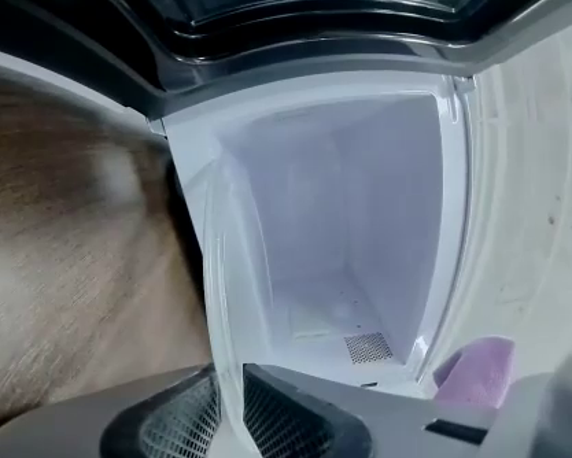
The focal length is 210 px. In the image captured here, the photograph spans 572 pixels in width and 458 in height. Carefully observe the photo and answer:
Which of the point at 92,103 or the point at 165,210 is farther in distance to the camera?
the point at 165,210

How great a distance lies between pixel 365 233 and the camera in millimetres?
384

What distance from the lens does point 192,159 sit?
14.2 cm

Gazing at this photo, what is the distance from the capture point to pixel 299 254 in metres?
0.449

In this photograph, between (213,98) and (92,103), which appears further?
(213,98)

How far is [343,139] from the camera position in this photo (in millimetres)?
355

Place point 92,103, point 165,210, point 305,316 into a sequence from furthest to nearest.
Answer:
point 305,316 → point 165,210 → point 92,103

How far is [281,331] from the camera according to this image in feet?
0.996

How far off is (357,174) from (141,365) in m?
0.396

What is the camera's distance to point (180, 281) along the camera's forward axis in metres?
0.151

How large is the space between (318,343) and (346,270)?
20.1cm

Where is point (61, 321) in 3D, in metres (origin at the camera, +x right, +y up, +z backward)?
(-0.085, -0.033, -0.044)

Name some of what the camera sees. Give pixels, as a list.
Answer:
- round clear glass turntable plate [220, 276]

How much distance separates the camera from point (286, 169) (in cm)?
39.9

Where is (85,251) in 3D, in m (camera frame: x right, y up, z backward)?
(-0.089, -0.007, -0.066)

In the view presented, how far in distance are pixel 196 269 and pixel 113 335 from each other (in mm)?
119

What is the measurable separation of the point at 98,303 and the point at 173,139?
0.123 meters

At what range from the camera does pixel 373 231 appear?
35.8cm
